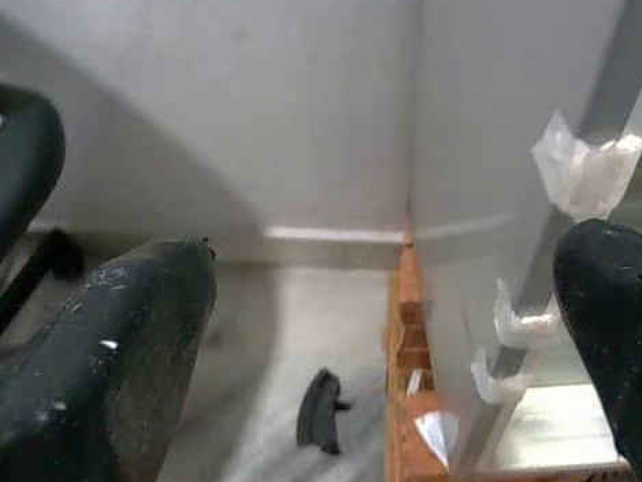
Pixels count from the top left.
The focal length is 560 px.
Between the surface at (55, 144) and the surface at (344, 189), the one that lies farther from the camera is the surface at (344, 189).
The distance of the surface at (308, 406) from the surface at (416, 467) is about 28 cm.
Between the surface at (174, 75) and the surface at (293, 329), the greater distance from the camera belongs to the surface at (293, 329).
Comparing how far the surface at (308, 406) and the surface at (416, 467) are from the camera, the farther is the surface at (308, 406).
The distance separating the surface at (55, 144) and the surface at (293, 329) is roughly 48 cm.
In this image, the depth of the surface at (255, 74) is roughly 74 cm.
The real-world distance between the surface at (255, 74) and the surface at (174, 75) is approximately 11 cm.
